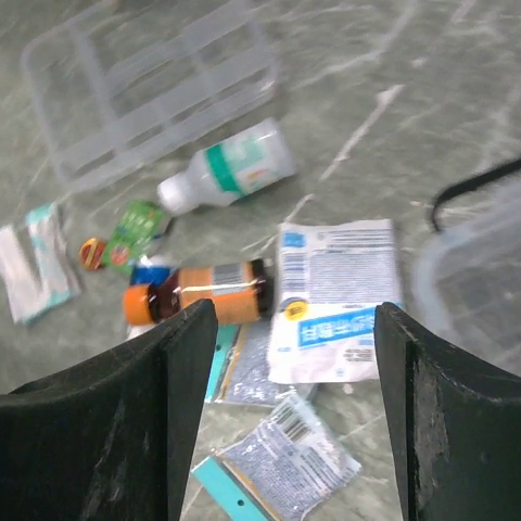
- Would the green packet at x=144, y=221 make it through a 2 centimeters-wide passage?
- No
- So how far away from us is the green packet at x=144, y=221 in this picture? A rough figure will do.
- 33 centimeters
- Roughly how long would you say the green packet at x=144, y=221 is? A rough figure will do.
- 6 centimeters
